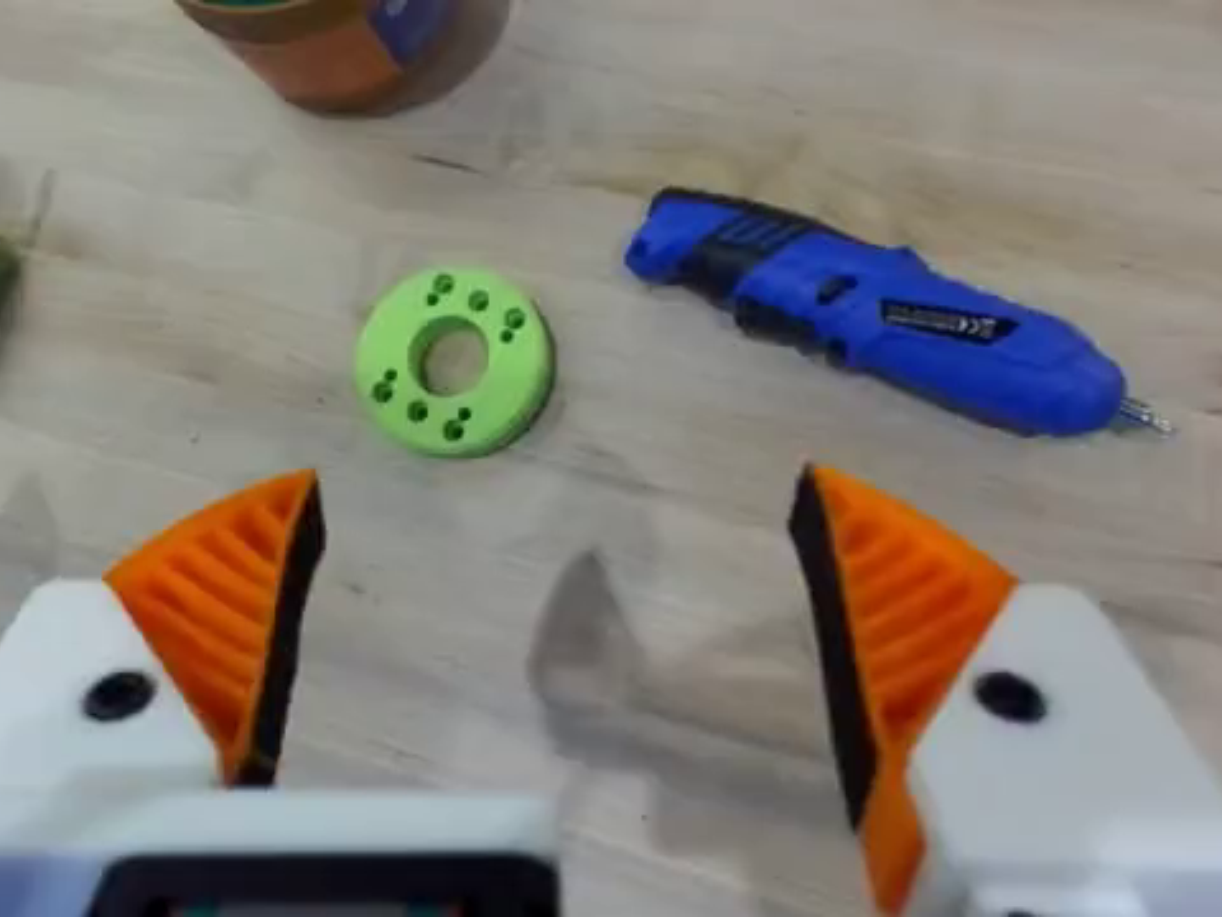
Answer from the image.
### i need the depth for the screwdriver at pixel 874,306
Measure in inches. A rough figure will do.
about 15in

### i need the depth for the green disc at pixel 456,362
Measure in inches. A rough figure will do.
about 17in

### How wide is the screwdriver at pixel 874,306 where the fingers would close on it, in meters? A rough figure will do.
about 0.05m

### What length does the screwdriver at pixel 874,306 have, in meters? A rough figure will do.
about 0.23m

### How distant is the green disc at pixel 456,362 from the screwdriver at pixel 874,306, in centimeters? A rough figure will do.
about 19cm

